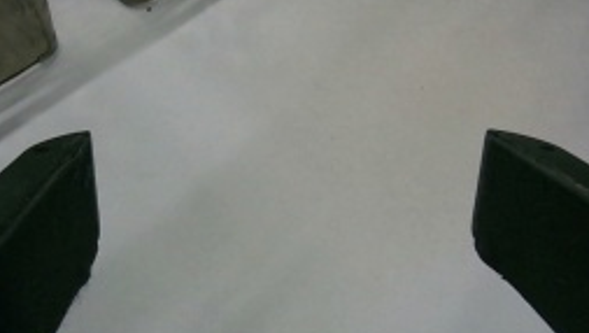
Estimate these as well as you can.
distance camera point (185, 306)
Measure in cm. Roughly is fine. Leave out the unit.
19
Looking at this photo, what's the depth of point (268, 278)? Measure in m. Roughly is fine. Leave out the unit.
0.20
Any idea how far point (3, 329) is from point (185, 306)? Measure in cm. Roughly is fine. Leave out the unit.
13
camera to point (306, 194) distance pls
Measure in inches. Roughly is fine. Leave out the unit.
9
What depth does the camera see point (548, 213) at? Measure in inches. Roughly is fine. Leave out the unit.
3
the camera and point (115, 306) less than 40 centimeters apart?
Yes.
